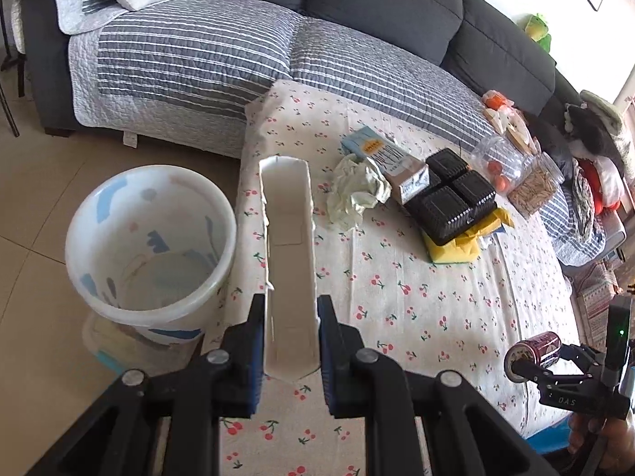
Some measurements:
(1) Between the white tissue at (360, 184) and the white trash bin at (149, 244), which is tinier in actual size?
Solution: The white tissue.
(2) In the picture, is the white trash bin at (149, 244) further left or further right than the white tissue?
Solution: Left.
